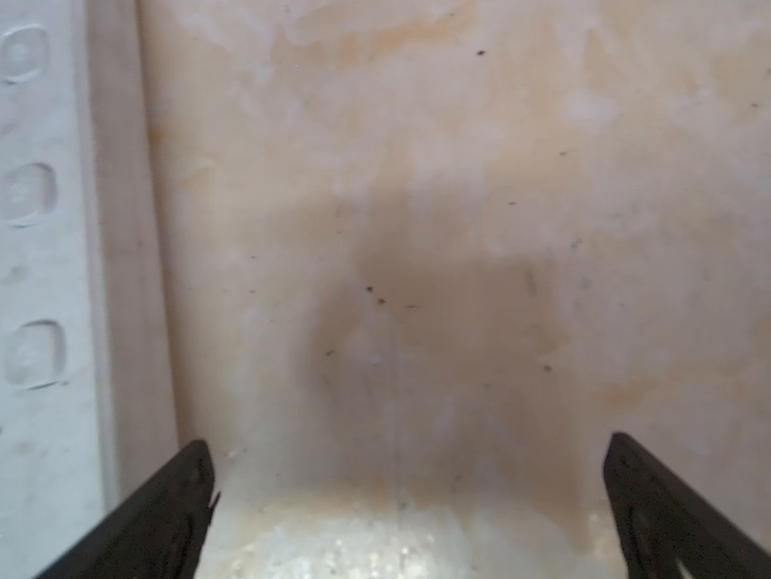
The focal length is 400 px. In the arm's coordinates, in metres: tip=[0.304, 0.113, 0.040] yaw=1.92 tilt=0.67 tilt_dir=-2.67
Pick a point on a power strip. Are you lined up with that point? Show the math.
Power strip: pixel (7, 412)
Spot straight below the gripper: (408, 433)
Error right in the image ≈ -0.103 m
Error up in the image ≈ 0.010 m
Image right, in the arm's axes = (cos(yaw), sin(yaw)) = (cos(1.92), sin(1.92)) = (-0.342, 0.940)
Image up, in the arm's axes = (-sin(yaw), cos(yaw)) = (-0.940, -0.342)
Move = error right × image right + error up × image up = -0.103 × (-0.342, 0.940) + 0.010 × (-0.940, -0.342) = (0.026, -0.100) m
New position = tip + move = (0.304, 0.113) + (0.026, -0.100) = (0.330, 0.013) m
Distance to move = √(0.026² + (-0.100)²) = 0.103 m
Lined up (within 0.02 m)? 0.103 ≥ 0.02, so no
